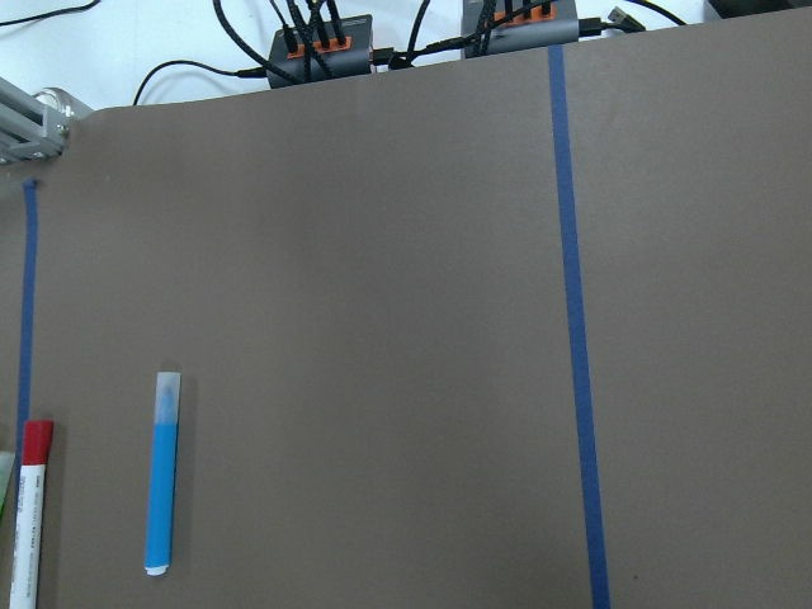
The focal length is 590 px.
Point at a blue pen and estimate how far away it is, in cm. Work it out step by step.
Location: (168, 390)
Endpoints: (156, 575), (167, 371)
Apparent size = √((167 − 156)² + (575 − 371)²) = 204 px
Real size ≈ 13.4 cm
Depth = focal length × real size ÷ apparent size = 590 × 13.4 ÷ 204 = 38.8 cm
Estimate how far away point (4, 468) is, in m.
0.43
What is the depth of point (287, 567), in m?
0.38
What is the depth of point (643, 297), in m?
0.37
